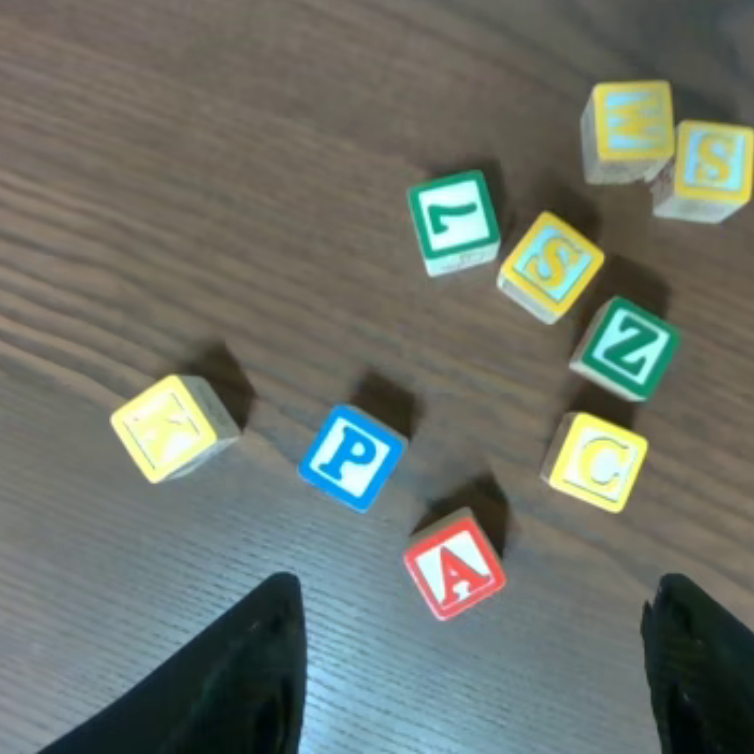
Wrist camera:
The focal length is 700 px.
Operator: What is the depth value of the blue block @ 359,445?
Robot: 26.0 cm
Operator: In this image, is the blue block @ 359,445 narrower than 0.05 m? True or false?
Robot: true
